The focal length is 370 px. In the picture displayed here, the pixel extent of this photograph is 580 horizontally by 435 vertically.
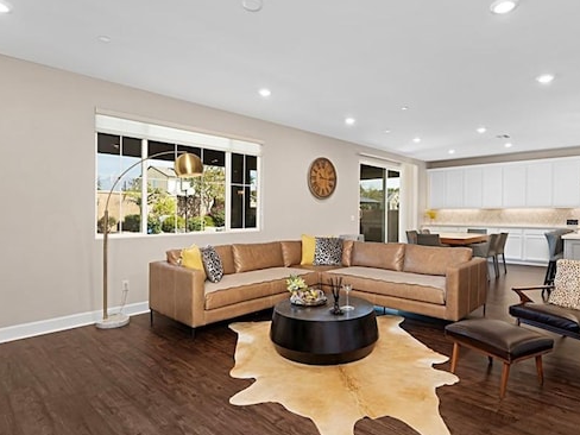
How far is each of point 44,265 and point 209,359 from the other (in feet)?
7.40

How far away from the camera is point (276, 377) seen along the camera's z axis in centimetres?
293

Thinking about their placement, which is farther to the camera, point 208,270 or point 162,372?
point 208,270

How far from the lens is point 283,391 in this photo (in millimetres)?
2699

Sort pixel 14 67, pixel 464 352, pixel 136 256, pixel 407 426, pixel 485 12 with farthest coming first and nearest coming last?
pixel 136 256 > pixel 14 67 > pixel 464 352 > pixel 485 12 > pixel 407 426

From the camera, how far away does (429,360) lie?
10.4 feet

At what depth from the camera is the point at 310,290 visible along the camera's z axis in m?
3.67

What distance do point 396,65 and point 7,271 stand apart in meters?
4.54

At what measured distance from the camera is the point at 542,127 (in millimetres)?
6353

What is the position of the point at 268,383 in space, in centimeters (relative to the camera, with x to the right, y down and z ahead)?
(-16, 126, 283)

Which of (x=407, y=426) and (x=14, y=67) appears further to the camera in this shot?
(x=14, y=67)

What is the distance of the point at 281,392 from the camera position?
268 cm

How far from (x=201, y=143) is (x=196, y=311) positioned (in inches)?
109

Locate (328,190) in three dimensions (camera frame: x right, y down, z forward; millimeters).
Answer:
(799, -538, 7521)

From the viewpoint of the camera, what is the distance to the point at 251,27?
3.23 meters

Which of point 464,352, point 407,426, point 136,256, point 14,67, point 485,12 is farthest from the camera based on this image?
point 136,256

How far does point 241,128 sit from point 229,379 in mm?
4129

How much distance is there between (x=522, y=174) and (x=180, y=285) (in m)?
8.58

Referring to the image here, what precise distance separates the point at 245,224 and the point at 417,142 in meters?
4.18

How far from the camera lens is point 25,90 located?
414 cm

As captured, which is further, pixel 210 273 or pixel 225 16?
pixel 210 273

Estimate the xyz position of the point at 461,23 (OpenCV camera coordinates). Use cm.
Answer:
(142, -160, 299)

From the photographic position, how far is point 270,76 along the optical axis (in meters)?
4.36
